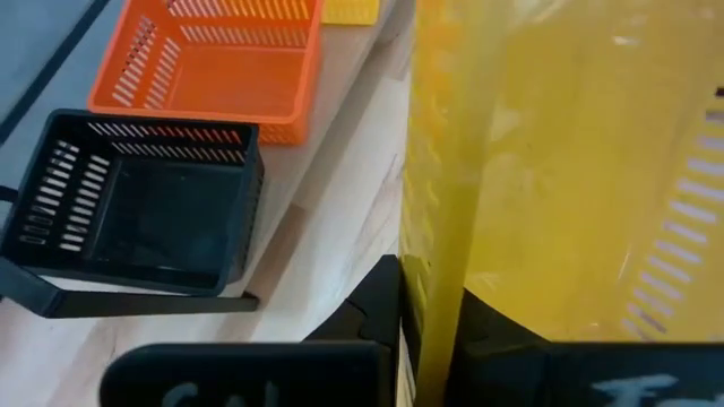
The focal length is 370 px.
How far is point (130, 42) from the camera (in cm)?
27.6
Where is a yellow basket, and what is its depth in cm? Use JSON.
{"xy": [563, 181], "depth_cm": 18.3}
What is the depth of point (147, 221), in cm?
28.5
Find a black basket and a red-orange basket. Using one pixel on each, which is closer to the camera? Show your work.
Black basket: pixel (134, 210), depth ≈ 28.8 cm
Red-orange basket: pixel (212, 60), depth ≈ 32.0 cm
Comparison: 28.8 < 32.0
Closer: black basket
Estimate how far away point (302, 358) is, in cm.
3.6
